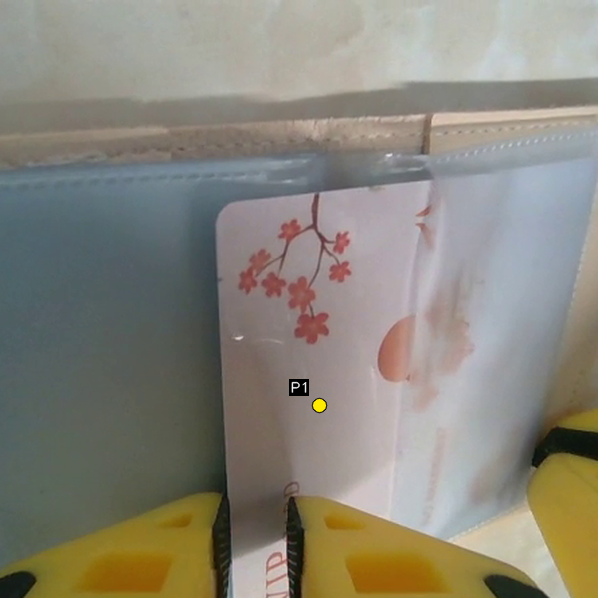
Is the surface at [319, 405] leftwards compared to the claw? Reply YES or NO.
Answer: NO.
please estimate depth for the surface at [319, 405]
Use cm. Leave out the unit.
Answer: 9.6
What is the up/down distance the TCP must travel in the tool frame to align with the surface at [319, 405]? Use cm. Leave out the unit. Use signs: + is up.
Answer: 1.7
